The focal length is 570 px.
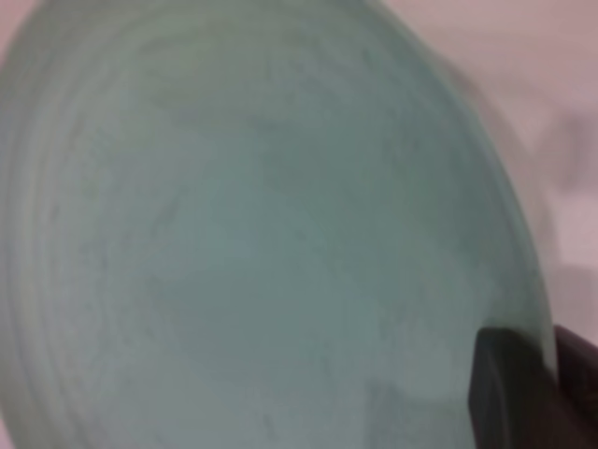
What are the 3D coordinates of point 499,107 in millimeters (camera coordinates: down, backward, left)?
(-40, -187, -67)

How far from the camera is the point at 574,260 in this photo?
7.21 inches

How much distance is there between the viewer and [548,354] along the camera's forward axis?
0.389 ft

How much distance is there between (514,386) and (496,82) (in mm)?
119

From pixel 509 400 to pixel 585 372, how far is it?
0.070 feet

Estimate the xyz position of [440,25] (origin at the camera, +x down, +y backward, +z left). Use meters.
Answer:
(-0.068, -0.192, -0.049)

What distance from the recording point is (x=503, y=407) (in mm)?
94

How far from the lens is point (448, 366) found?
147 mm

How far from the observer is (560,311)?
18.6 cm

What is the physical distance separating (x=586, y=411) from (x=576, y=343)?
0.01m

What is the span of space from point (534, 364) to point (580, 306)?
8.6 centimetres

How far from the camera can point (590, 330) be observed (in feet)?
0.61

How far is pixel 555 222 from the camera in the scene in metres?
0.18

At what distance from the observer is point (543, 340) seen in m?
0.12

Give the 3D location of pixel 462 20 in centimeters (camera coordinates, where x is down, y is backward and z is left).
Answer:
(-6.9, -18.9, -5.6)

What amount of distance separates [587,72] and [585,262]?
2.33 inches

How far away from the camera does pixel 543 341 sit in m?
0.12
